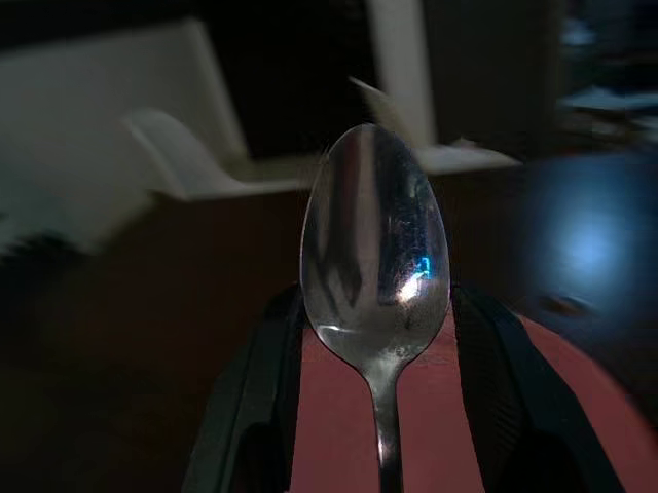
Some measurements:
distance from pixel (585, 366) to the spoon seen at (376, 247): 18.0 cm.
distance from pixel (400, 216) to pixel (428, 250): 1.2 cm.
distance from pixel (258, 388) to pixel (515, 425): 4.3 cm.
